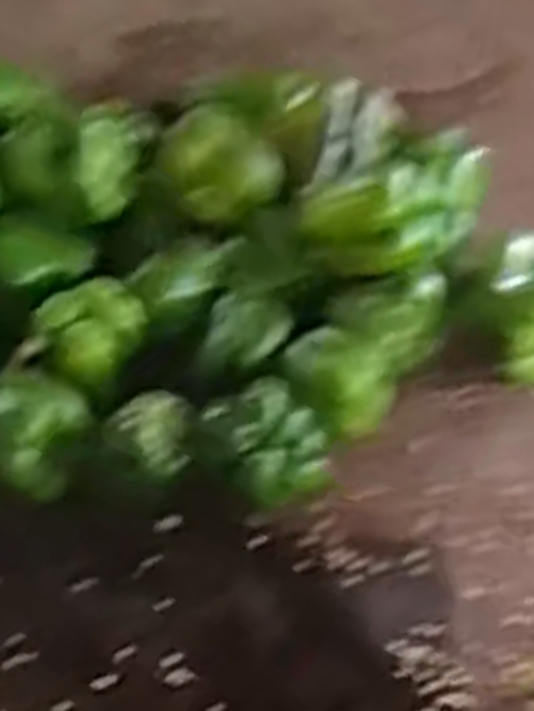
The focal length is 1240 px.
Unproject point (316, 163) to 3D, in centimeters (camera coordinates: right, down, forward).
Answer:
(3.4, -12.9, 85.2)

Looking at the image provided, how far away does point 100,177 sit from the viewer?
0.829 m

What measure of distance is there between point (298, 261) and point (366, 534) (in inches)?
7.52

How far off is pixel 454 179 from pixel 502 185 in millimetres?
90

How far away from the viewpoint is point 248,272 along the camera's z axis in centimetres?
80.2

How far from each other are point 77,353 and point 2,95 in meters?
0.188

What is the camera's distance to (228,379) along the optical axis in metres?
0.762

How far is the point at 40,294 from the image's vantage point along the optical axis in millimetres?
777

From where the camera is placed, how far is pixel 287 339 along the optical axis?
77.7cm

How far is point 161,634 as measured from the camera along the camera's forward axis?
2.186 feet

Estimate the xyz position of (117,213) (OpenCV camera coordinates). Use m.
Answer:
(-0.099, -0.093, 0.835)

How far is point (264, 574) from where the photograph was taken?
69.2cm

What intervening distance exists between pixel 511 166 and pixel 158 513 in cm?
43.3

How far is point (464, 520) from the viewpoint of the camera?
0.740 metres

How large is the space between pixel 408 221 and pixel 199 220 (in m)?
0.141

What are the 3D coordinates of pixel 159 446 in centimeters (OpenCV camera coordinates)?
(-6.2, 5.3, 71.4)

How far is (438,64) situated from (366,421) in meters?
0.421

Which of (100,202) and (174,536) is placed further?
(100,202)

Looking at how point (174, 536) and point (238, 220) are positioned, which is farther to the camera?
point (238, 220)

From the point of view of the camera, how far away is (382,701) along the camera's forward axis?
2.103 feet
